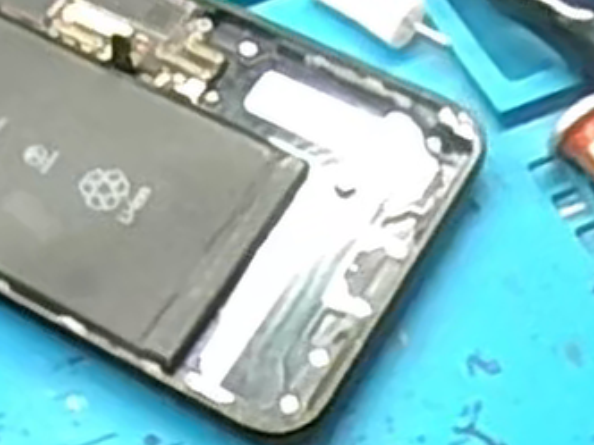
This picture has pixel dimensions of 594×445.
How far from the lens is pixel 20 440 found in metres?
0.234

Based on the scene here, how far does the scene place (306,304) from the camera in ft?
0.806

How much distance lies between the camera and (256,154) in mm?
260

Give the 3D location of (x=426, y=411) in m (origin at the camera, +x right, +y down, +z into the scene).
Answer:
(0.021, 0.032, 0.240)

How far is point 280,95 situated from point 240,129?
1.2cm

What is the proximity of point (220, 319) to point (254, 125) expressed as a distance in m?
0.042

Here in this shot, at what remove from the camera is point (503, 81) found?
0.277 metres

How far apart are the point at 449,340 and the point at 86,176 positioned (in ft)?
0.231

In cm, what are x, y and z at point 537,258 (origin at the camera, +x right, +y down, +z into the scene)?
(4.2, 0.6, 25.9)

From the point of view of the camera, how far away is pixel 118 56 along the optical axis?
268 mm

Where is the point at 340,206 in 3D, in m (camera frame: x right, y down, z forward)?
(0.008, -0.003, 0.257)

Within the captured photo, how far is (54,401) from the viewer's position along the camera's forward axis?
23.8cm

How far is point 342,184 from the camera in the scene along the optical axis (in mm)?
260

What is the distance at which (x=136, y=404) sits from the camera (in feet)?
0.781

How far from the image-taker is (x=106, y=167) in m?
0.256
